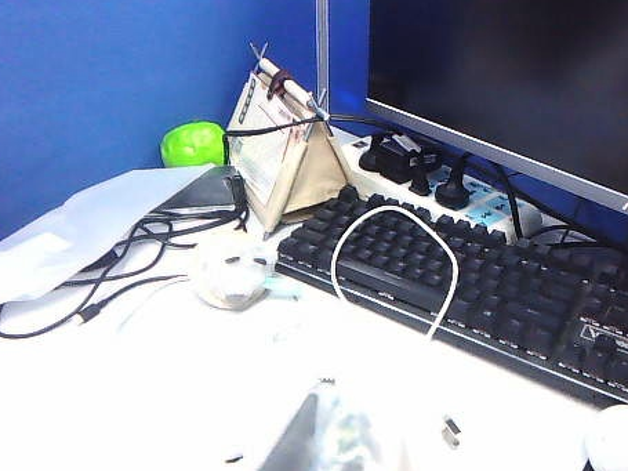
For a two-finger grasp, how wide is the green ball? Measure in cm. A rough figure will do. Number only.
5
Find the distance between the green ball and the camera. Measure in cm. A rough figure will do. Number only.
74
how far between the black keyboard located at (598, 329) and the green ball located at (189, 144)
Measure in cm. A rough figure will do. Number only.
49
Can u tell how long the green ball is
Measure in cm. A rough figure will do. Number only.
7
